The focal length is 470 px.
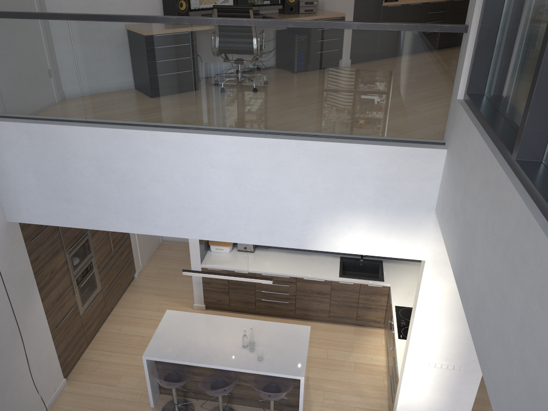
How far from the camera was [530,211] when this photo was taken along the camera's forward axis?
6.59 feet

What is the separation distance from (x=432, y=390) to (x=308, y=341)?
144 cm

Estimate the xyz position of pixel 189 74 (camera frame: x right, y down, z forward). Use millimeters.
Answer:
(-680, -1056, 3830)

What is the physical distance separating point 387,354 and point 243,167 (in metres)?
3.62

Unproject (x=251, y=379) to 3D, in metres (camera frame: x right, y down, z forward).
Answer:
(-0.27, 2.04, 5.55)

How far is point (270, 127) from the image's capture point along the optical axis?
3.94 m

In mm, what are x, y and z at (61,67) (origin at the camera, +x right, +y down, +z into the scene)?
(-1782, -1155, 3976)

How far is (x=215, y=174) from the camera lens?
4.11 metres

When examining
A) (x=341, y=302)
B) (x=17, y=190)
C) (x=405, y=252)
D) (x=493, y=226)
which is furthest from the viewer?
(x=341, y=302)

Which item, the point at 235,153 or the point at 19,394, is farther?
the point at 19,394

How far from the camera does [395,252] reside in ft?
13.8

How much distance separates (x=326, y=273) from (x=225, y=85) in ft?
12.1

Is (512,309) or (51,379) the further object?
(51,379)

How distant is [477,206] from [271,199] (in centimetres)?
183

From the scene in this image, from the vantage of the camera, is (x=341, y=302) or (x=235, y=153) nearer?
(x=235, y=153)

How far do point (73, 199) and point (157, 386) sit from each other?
2.67 m

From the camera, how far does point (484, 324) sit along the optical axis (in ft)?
8.14

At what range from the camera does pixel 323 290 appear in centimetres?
677

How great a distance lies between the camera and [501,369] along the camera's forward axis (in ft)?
7.16

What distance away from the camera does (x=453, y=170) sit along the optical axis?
344cm

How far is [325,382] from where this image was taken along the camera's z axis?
611 cm

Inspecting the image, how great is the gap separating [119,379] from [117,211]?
2810 mm

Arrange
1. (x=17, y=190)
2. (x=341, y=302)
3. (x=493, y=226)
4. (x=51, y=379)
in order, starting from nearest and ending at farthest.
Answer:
(x=493, y=226) → (x=17, y=190) → (x=51, y=379) → (x=341, y=302)
